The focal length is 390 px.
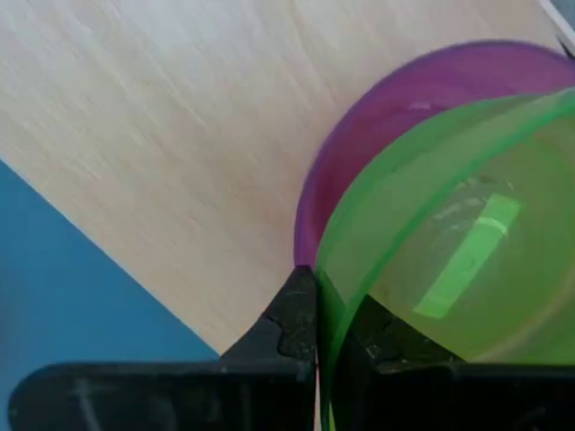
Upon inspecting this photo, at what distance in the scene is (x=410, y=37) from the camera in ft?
0.520

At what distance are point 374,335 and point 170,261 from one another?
0.120m

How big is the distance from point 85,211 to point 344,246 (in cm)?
11.0

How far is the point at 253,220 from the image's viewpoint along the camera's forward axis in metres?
0.171

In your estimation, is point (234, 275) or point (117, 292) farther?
point (117, 292)

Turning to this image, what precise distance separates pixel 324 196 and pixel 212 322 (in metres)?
0.076

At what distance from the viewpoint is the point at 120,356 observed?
34.2 centimetres

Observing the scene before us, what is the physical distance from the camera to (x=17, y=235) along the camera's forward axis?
11.67 inches

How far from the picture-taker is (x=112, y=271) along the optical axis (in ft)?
1.053

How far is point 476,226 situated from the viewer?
13.3cm

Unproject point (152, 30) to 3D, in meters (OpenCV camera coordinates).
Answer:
(-0.050, -0.069, 0.142)

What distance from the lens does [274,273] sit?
0.179 m

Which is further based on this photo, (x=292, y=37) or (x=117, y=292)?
(x=117, y=292)

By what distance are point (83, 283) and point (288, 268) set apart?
22.2 cm

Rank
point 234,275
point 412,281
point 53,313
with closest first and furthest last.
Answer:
point 412,281 < point 234,275 < point 53,313

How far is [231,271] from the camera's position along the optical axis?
17.5 cm

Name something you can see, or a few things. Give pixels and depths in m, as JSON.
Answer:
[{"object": "small green bowl", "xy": [492, 228], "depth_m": 0.133}, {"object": "small purple bowl", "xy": [397, 109], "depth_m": 0.163}]

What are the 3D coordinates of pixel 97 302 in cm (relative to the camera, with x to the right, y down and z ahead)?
(-16.2, 7.4, 32.5)
